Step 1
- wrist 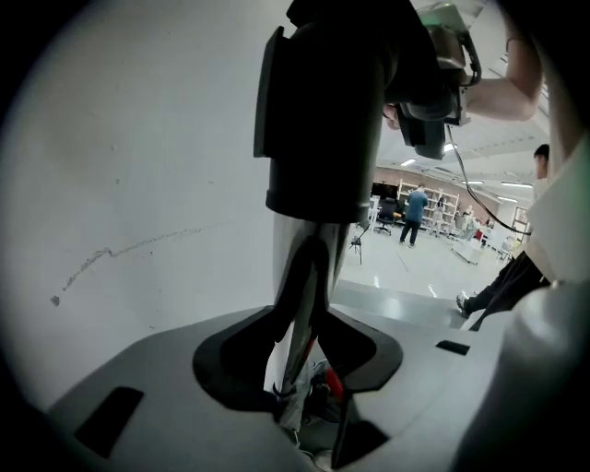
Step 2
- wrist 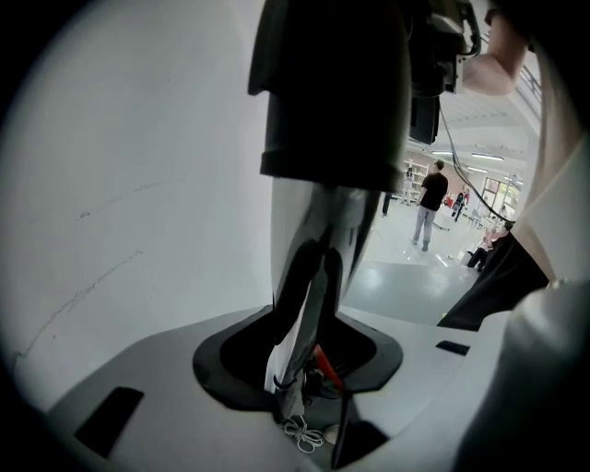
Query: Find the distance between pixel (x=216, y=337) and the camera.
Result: ~5 centimetres
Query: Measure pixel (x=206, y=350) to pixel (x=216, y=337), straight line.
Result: ~1 centimetre
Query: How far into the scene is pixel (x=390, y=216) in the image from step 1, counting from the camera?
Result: ~393 centimetres
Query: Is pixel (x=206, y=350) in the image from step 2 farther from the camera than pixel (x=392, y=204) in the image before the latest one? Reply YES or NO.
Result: NO
